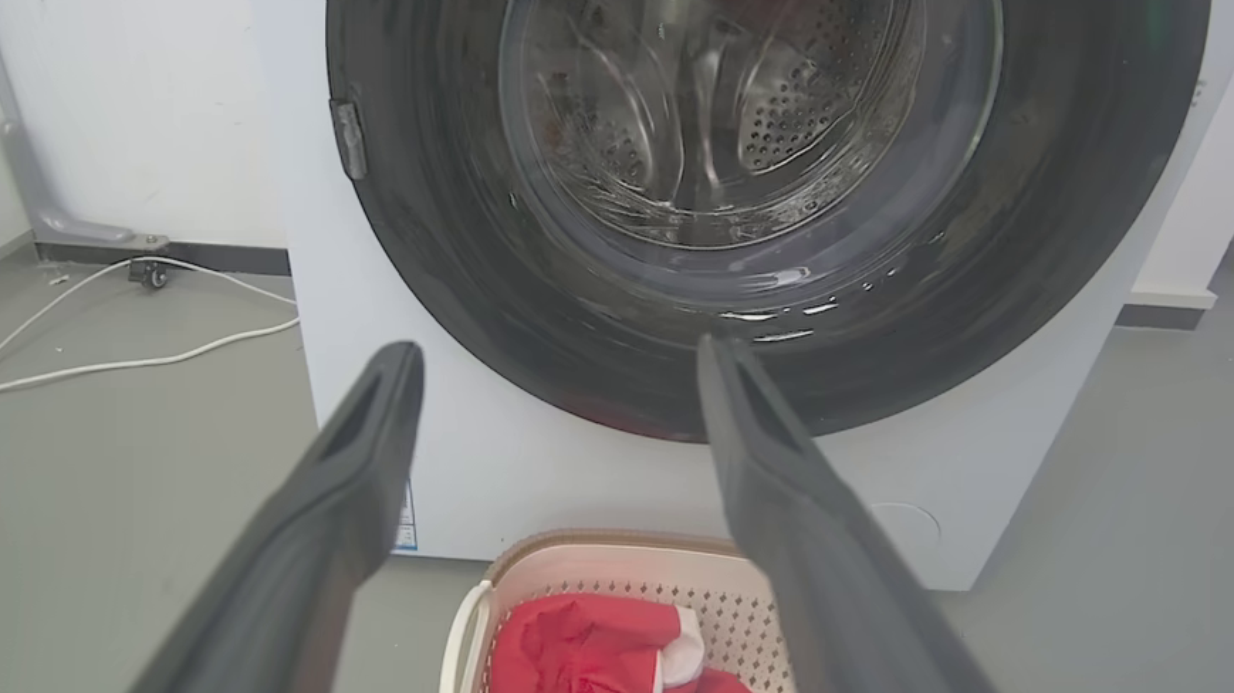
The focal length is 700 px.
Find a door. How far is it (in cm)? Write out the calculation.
Pixel: (1109, 105)
Edges: (334, 131), (1179, 131)
Size in pixels = 1179 − 334 = 845 px
Physical size ≈ 48.9 cm
Distance from the camera = focal length × physical size ÷ size in pixels = 700 × 48.9 ÷ 845 = 40.5 cm
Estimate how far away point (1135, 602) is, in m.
0.699
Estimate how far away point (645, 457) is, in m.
0.586
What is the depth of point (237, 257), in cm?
118.3
